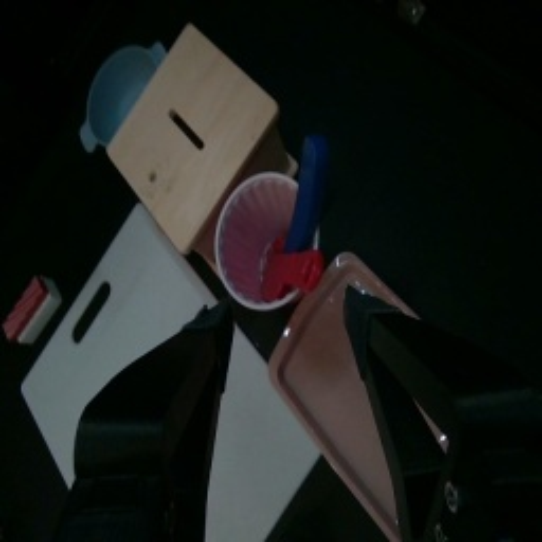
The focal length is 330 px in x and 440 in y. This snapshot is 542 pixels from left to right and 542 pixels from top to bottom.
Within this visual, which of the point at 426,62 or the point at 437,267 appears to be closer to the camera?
the point at 437,267

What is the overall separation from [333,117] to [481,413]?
0.414 m

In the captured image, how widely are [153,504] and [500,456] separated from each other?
0.074 metres

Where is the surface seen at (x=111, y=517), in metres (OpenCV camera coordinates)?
(-0.032, 0.037, 0.065)

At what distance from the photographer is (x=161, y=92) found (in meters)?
0.385

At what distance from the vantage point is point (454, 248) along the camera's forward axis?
1.216 feet

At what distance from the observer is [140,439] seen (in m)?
0.070

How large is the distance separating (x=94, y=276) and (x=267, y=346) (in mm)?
288

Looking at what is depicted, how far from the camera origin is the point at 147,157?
1.226 ft

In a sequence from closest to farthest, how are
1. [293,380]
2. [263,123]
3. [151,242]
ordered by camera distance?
[263,123] → [293,380] → [151,242]

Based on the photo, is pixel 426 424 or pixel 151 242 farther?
pixel 151 242

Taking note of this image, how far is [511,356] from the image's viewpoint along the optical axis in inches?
13.23

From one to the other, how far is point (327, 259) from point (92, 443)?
0.358m

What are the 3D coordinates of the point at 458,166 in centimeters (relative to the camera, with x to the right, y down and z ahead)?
(21.8, -9.3, 38.6)

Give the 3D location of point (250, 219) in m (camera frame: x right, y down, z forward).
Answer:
(-0.024, -0.043, 0.361)

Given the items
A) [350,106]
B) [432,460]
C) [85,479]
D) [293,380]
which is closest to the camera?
[85,479]

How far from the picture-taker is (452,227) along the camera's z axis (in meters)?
0.375

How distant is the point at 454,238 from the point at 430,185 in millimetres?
55

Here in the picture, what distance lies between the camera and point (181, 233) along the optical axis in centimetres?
34.0

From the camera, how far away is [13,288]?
0.544m

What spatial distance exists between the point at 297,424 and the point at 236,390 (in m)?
0.081

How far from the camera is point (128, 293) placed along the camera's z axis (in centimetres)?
47.7

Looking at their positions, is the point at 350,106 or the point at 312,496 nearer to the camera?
the point at 312,496
